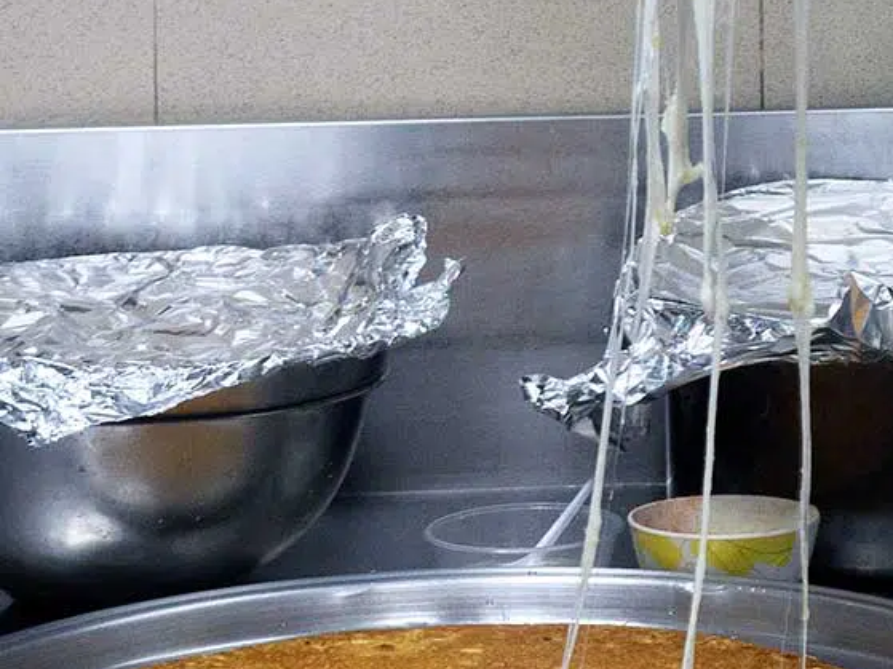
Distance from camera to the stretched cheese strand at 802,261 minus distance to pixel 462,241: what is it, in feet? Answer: About -2.0 ft
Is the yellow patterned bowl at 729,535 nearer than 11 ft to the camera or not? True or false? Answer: True
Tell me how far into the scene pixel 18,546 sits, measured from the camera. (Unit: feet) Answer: About 5.0 ft
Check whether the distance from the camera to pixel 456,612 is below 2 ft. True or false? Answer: False
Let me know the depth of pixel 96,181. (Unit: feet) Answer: About 6.1 ft
